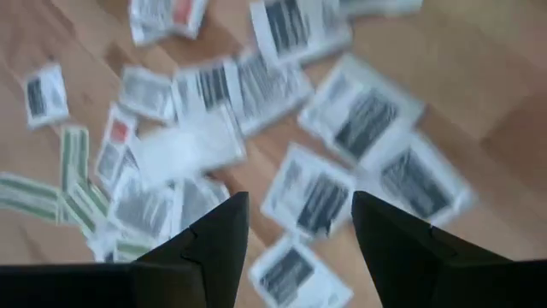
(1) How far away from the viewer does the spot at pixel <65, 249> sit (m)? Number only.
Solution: 0.253
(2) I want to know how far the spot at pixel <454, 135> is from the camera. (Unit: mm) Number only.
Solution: 148
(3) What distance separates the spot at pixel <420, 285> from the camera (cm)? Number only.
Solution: 6.5
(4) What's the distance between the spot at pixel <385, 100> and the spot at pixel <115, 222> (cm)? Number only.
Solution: 22.4
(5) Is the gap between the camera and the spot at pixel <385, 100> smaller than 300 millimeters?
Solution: yep
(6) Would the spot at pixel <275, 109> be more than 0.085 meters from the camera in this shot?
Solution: yep
